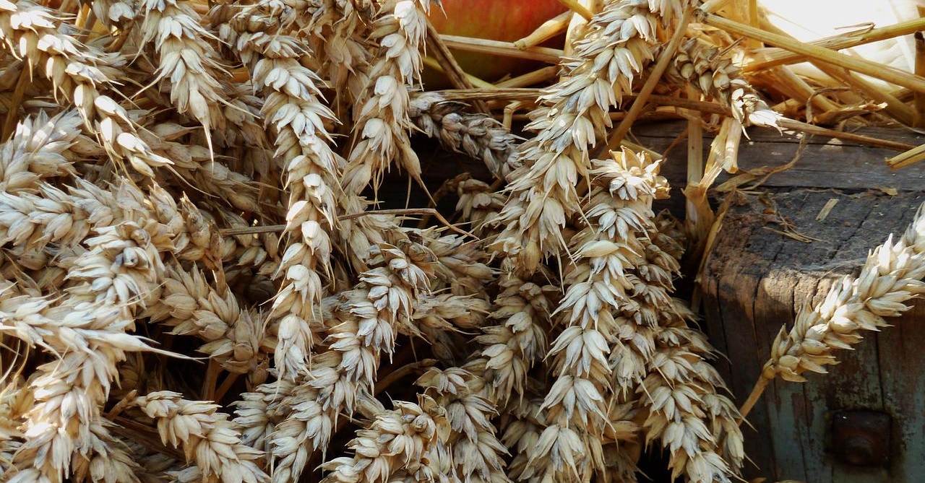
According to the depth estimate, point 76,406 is 24.2 cm from the camera.
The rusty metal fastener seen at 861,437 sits 34.2 cm from the camera.
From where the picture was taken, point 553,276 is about 31.9 cm away.
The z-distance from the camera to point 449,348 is 31.9 cm.
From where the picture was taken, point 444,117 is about 33.7 cm away.
